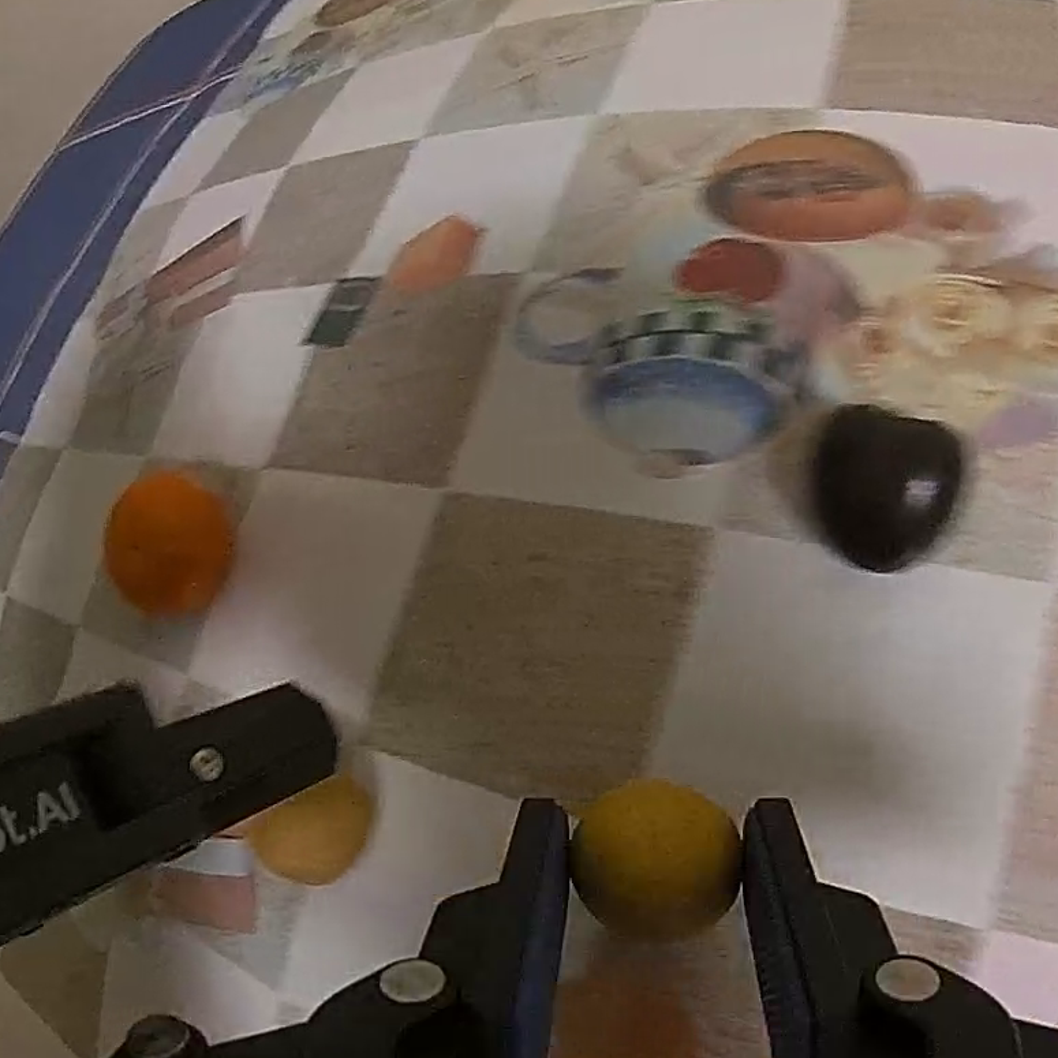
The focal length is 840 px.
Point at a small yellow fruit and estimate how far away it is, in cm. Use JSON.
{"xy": [655, 858], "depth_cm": 11.3}
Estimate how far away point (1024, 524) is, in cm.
14.3
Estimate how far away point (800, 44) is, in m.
0.200
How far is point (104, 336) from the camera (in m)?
0.281
